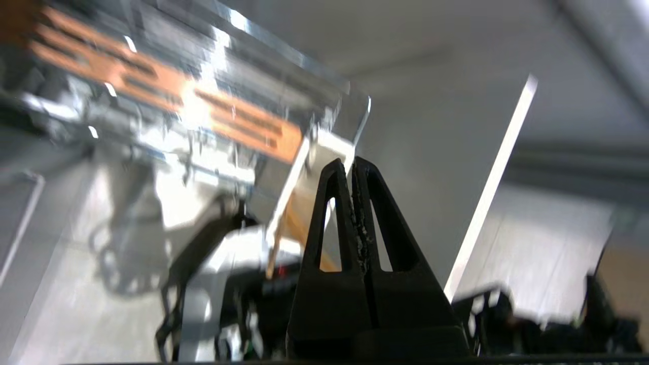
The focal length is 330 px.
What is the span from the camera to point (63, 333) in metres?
0.870

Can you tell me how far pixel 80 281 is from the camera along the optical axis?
2.841 feet

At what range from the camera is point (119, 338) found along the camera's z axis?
93.7cm

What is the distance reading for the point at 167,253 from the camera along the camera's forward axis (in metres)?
0.956

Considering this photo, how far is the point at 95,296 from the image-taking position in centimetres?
88.9

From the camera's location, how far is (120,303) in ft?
3.021
